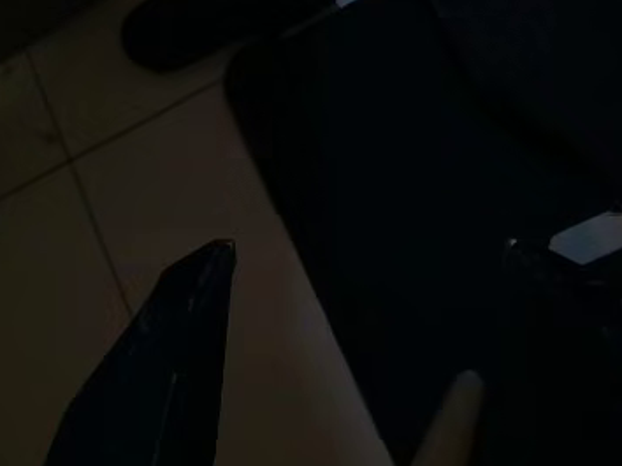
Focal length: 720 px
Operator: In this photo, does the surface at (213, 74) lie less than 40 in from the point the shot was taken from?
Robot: yes
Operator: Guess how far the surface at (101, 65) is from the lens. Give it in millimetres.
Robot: approximately 726 mm
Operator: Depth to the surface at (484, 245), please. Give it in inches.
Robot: approximately 25 in
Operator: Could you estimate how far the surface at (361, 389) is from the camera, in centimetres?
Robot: approximately 66 cm
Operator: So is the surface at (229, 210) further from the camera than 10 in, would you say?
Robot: yes
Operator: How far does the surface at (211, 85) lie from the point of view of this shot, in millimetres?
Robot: approximately 696 mm
